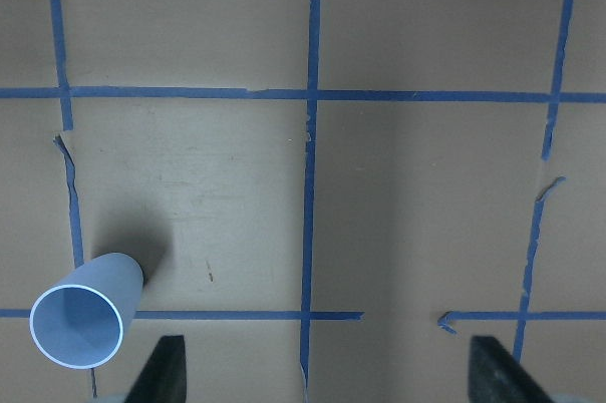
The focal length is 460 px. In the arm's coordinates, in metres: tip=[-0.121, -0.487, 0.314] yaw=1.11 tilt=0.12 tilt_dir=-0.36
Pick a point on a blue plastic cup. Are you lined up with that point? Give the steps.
Blue plastic cup: pixel (80, 319)
Spot straight below the gripper: (295, 166)
Error right in the image ≈ -0.209 m
Error up in the image ≈ -0.137 m
Image right, in the arm's axes = (cos(yaw), sin(yaw)) = (cos(1.11), sin(1.11)) = (0.445, 0.896)
Image up, in the arm's axes = (-sin(yaw), cos(yaw)) = (-0.896, 0.445)
Move = error right × image right + error up × image up = -0.209 × (0.445, 0.896) + (-0.137) × (-0.896, 0.445) = (0.030, -0.248) m
Goal = tip + move = (-0.121, -0.487) + (0.030, -0.248) = (-0.091, -0.735) m
Distance to move = √(0.030² + (-0.248)²) = 0.250 m
Lined up (within 0.02 m)? 0.250 ≥ 0.02, so no
